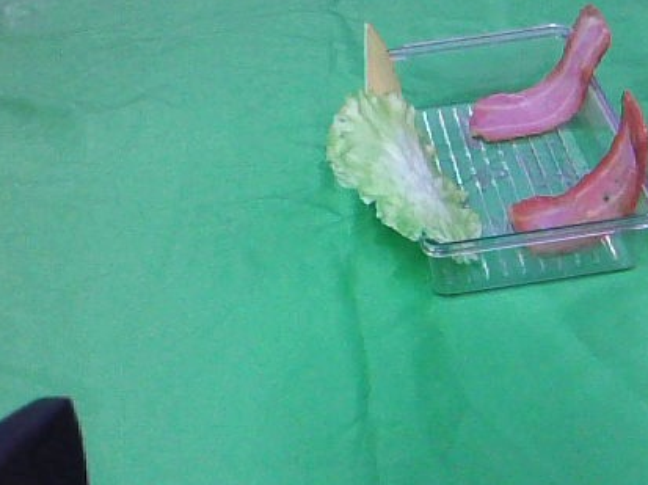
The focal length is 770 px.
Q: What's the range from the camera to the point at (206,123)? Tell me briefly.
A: Depth: 580 mm.
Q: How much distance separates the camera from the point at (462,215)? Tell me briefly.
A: That's 463 mm.
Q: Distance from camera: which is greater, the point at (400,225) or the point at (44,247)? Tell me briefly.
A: The point at (44,247) is deeper.
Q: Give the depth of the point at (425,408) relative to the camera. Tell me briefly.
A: Roughly 401 mm.
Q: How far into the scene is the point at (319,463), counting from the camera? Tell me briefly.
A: Its depth is about 389 mm.
